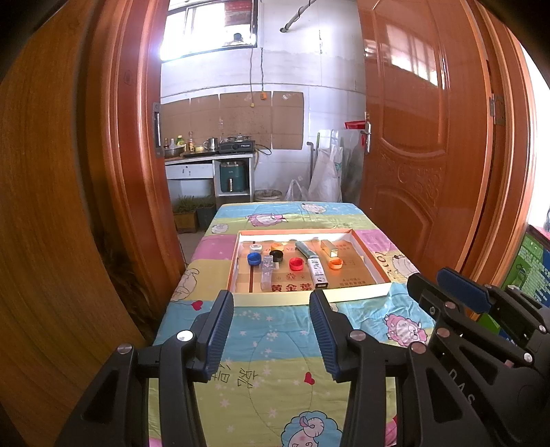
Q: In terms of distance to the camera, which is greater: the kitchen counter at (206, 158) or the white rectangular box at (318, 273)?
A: The kitchen counter.
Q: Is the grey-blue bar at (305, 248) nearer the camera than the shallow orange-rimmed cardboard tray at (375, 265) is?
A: No.
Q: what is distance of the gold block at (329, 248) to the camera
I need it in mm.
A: 467 millimeters.
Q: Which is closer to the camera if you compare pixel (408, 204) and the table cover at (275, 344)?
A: The table cover at (275, 344).
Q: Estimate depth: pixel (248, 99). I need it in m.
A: 1.849 meters.
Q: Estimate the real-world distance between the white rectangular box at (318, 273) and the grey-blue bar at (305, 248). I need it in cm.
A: 9.3 centimeters.
